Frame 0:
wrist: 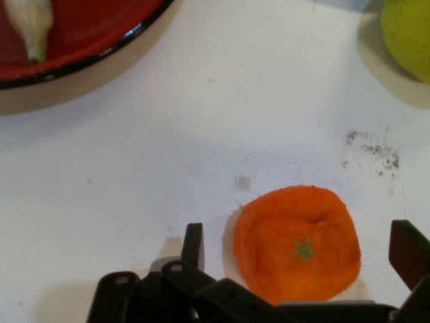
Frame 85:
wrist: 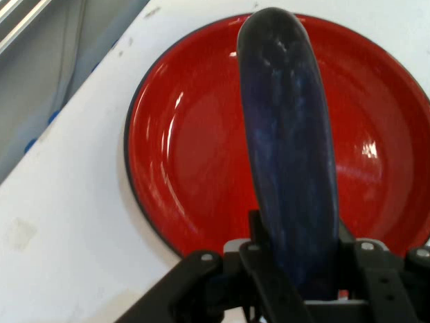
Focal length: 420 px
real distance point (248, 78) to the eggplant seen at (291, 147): 3.0 cm
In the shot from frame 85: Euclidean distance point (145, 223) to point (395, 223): 18.5 cm
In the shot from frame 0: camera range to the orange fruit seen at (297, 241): 20.0 cm
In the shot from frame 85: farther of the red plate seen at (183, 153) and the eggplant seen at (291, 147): the red plate
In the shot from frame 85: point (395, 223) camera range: 30.9 cm
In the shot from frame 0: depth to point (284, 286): 19.5 cm
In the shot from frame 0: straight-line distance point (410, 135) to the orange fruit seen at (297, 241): 10.2 cm
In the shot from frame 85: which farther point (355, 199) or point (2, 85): point (2, 85)
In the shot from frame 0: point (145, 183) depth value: 23.6 cm
